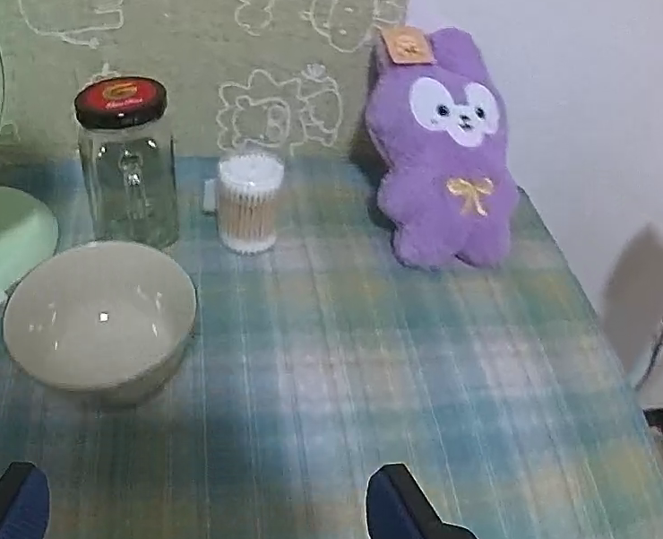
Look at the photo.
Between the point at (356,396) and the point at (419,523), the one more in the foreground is the point at (419,523).
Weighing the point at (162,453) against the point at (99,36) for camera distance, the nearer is the point at (162,453).
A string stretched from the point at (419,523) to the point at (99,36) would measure 49.5 cm.
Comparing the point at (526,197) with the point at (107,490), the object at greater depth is the point at (526,197).
